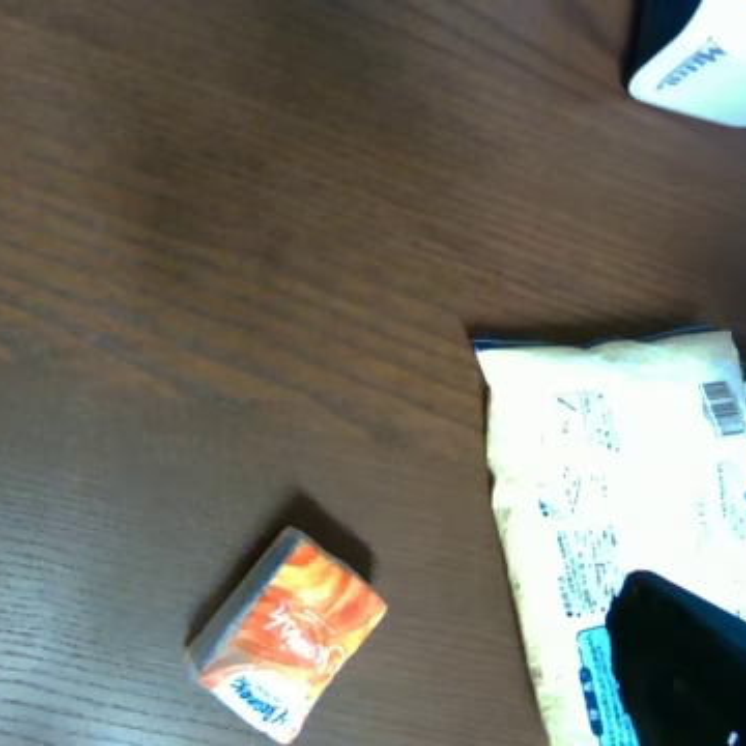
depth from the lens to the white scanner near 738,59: 301 mm
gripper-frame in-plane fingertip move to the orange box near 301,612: Right by 9 mm, then down by 137 mm
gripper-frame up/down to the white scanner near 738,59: Up by 68 mm
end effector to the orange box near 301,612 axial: 134 mm
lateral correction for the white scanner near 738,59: Right
